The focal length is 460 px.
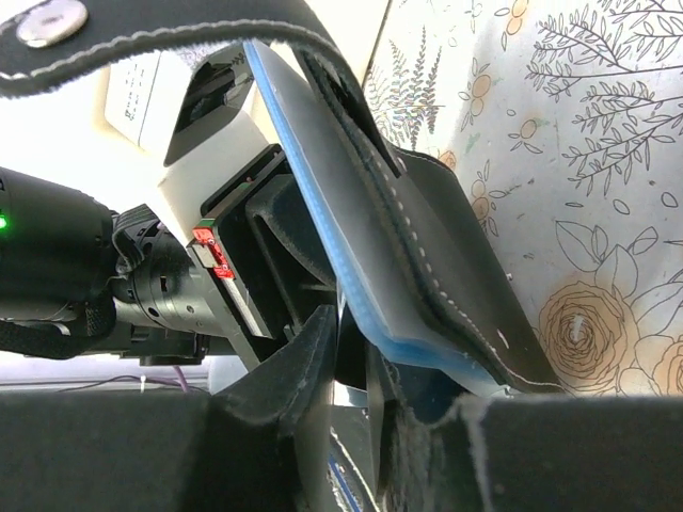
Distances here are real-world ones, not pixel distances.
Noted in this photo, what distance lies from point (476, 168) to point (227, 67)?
13.2cm

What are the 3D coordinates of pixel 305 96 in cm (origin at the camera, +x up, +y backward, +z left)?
(3.4, -9.8, 0.8)

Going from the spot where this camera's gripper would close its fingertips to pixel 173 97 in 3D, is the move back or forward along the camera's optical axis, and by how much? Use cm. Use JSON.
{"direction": "back", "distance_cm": 2.6}

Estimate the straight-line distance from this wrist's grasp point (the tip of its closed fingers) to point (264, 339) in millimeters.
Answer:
43

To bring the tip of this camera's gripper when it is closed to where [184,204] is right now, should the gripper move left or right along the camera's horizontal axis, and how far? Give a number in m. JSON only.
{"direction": "left", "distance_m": 0.053}

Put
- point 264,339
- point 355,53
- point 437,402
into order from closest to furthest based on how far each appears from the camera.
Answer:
1. point 437,402
2. point 264,339
3. point 355,53

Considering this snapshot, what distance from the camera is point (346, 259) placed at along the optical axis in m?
0.09

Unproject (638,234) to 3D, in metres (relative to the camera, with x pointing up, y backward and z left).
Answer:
(0.007, -0.148, -0.097)

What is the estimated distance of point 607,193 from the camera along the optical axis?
0.16m

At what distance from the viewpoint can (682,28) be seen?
14.1 centimetres

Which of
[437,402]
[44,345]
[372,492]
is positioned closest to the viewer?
[437,402]

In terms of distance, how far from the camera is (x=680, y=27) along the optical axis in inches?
5.55

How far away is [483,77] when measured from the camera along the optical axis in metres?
0.22

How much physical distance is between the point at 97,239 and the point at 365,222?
140 millimetres

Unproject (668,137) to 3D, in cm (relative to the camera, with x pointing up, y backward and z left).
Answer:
(3.7, -14.1, -10.3)

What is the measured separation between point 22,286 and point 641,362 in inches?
8.42

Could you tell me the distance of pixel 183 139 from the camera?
5.56 inches

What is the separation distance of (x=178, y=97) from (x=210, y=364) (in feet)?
2.40

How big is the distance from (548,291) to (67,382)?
0.78 m

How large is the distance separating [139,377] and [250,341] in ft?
2.31

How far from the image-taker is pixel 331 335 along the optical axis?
0.13m

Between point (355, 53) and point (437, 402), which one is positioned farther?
point (355, 53)

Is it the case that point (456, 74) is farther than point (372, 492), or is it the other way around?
point (372, 492)

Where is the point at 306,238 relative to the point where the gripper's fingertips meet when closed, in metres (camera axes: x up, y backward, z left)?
(0.026, -0.004, 0.014)

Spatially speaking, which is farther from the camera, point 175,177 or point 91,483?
point 175,177

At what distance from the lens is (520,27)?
204 millimetres

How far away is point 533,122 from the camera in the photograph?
0.631ft
